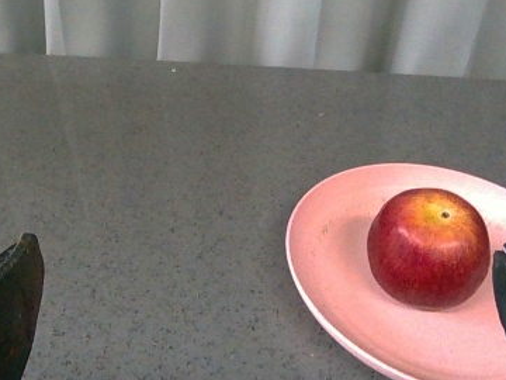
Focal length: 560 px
The span of the apple from edge to edge is 78 mm.
